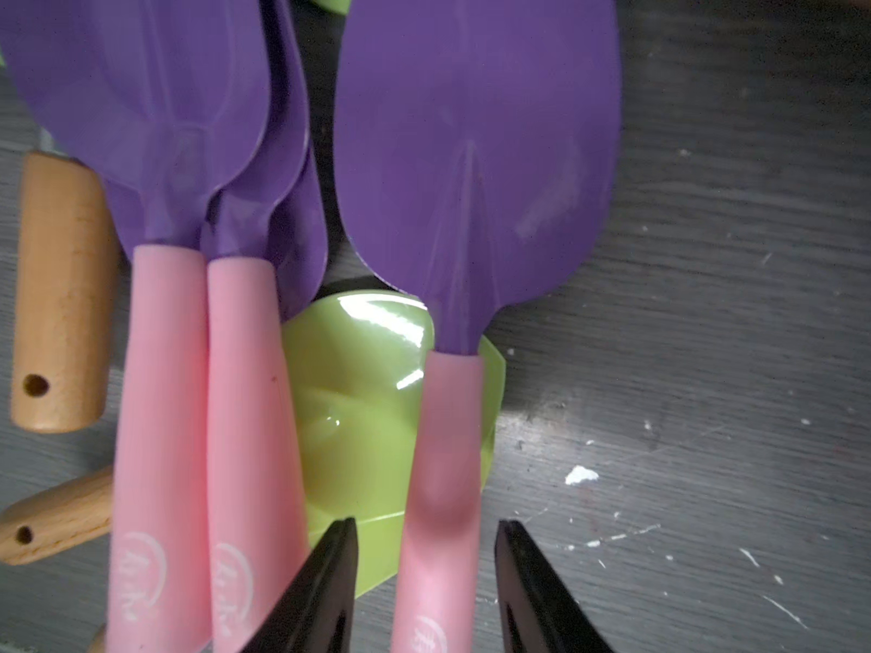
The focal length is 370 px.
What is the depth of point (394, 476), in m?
0.12
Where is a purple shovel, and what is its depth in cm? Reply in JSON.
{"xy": [475, 146], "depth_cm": 9.2}
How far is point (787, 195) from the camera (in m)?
0.10
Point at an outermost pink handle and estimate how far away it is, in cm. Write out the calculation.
Pixel: (442, 511)
Endpoints: (407, 501), (480, 508)
Size in the image = sqrt((480 - 407)^2 + (508 - 501)^2) = 73 px
True size ≈ 1.9 cm
Depth = focal length * true size / size in the image = 370 * 1.9 / 73 = 9.6 cm
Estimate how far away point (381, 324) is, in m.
0.12
